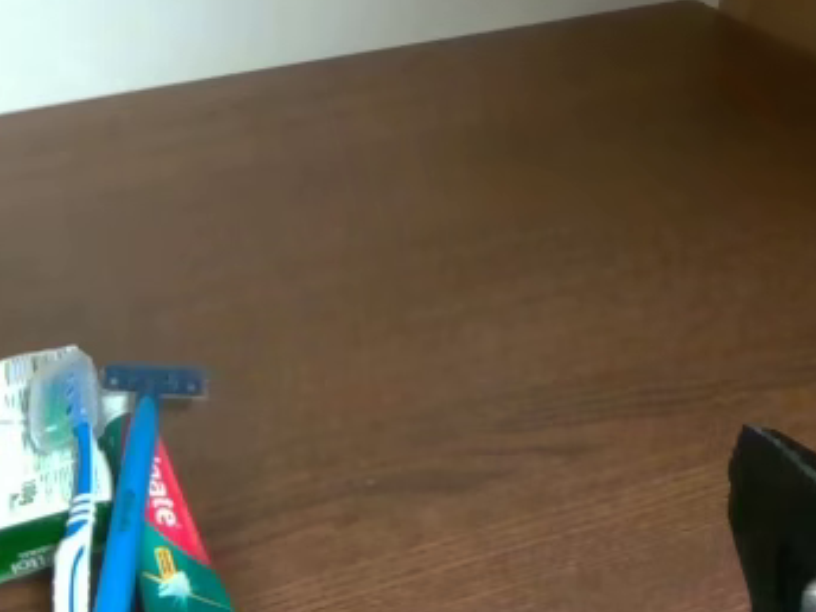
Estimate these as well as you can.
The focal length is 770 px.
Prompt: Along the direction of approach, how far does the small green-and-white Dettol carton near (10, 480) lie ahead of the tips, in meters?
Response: 0.129 m.

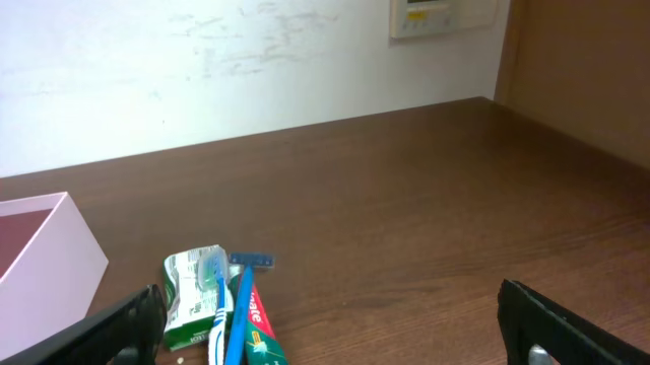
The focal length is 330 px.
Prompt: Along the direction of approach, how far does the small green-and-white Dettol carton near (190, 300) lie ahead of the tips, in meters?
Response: 0.131 m.

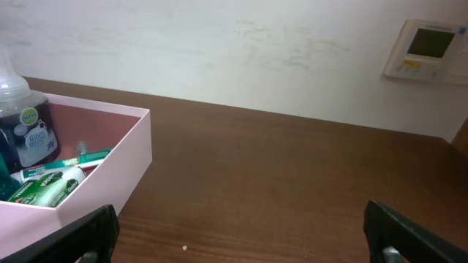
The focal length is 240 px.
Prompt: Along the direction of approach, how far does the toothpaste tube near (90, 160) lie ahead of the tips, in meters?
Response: 0.216 m.

